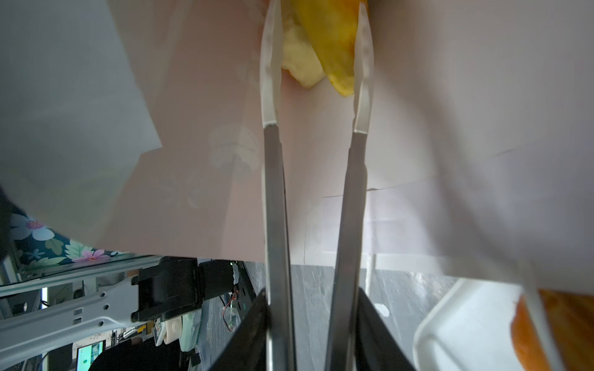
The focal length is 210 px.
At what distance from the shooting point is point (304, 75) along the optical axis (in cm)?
17.8

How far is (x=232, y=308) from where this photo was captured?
16.25 inches

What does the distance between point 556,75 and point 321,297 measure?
0.238 meters

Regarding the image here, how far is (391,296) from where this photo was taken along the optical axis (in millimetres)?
168

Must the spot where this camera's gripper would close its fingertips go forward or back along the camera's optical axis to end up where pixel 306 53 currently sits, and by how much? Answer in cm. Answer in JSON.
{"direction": "forward", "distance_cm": 6.7}

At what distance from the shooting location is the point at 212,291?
369 millimetres

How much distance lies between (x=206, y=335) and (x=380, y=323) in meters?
0.723

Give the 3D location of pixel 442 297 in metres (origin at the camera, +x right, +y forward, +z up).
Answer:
(0.087, 0.139, -0.074)

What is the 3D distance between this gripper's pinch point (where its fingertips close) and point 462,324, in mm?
105

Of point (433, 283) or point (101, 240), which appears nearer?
point (101, 240)

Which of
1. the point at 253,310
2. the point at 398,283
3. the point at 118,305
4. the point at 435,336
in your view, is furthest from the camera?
the point at 118,305

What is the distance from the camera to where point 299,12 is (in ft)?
0.433

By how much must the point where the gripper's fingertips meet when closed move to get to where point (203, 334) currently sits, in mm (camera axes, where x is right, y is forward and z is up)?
(-317, 518, -381)

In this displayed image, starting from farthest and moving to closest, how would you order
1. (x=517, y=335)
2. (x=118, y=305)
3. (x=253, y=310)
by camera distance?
(x=118, y=305)
(x=517, y=335)
(x=253, y=310)

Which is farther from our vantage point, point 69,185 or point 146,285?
point 146,285

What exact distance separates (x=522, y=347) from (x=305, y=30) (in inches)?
7.93

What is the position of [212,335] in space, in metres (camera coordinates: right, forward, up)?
(-0.264, 0.551, -0.390)

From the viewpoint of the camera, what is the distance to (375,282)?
17.9 centimetres

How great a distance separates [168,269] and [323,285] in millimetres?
262

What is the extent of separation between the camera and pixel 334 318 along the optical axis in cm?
6.9

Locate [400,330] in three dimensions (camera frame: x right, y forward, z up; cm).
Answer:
(6.9, 16.3, -11.1)

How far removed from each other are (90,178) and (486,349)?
0.216 meters

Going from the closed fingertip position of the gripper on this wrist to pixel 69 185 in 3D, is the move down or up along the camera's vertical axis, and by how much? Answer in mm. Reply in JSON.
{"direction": "up", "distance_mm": 48}

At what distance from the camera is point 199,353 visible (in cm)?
65.8

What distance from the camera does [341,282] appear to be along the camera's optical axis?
2.84 inches

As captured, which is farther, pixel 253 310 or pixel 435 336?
pixel 435 336

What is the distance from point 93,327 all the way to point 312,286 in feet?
0.996
